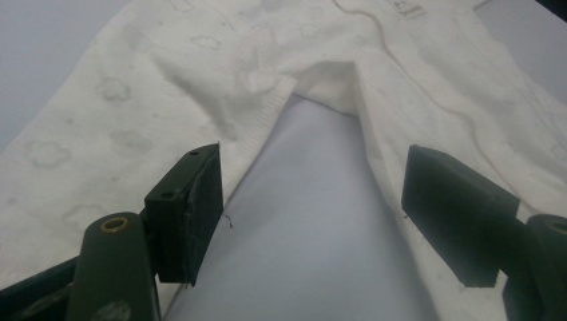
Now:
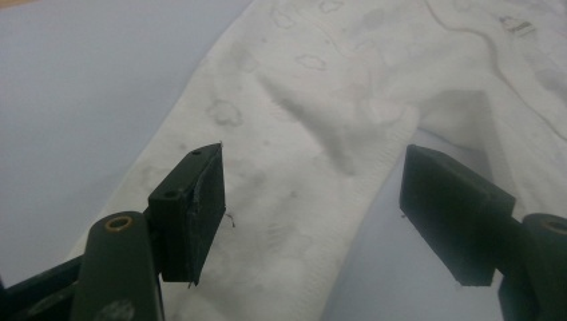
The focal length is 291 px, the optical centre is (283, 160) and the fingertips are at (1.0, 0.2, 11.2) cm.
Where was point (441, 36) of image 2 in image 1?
[336, 18]
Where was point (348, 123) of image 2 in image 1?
[228, 93]
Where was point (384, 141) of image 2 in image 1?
[261, 107]
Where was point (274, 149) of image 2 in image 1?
[163, 120]
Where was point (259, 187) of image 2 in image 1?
[145, 154]
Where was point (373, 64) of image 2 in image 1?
[265, 43]
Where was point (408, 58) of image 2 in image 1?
[300, 37]
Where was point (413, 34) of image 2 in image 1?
[310, 16]
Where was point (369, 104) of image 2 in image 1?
[250, 77]
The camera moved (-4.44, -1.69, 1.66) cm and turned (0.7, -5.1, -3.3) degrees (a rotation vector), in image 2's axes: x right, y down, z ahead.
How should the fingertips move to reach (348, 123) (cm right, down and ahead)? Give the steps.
Same point in image 1: (228, 93)
Lens distortion: small
With the camera's turn undone = (228, 93) rotated by (-0.7, 5.1, 3.3) degrees = (258, 95)
Disparity in x = 258 - 348 = -90 px
Pixels from centre = 258 - 283 = -25 px
Depth = (focal length * move right - pixels from centre * move ahead) / disparity = (291 * (-4.44) - (-25) * 1.66) / (-90) = (-1292.04 - (-41.5)) / (-90) = -1250.54 / (-90) = 13.9 cm
Right of the camera = (x - centre x) * depth / focal length = (348 - 283) * 13.9 / 291 = 3.1 cm
Down from the camera = (y - centre y) * depth / focal length = (123 - 160) * 13.9 / 291 = -1.8 cm
From the fingertips = (right, down, depth) - fingertips = (3.1, -1.8, 13.9) - (1.0, 0.2, 11.2) = (2.1, -2.0, 2.7) cm
Between the fingers? no
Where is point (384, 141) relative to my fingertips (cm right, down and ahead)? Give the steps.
Same point in image 1: (261, 107)
Lens distortion: small
With the camera's turn undone = (261, 107) rotated by (-0.7, 5.1, 3.3) degrees = (290, 110)
Disparity in x = 290 - 384 = -94 px
Pixels from centre = 290 - 283 = 7 px
Depth = (focal length * move right - pixels from centre * move ahead) / disparity = (291 * (-4.44) - 7 * 1.66) / (-94) = (-1292.04 - 11.62) / (-94) = -1303.66 / (-94) = 13.9 cm
Right of the camera = (x - centre x) * depth / focal length = (384 - 283) * 13.9 / 291 = 4.8 cm
Down from the camera = (y - centre y) * depth / focal length = (141 - 160) * 13.9 / 291 = -0.9 cm
From the fingertips = (right, down, depth) - fingertips = (4.8, -0.9, 13.9) - (1.0, 0.2, 11.2) = (3.8, -1.1, 2.7) cm
Between the fingers? no
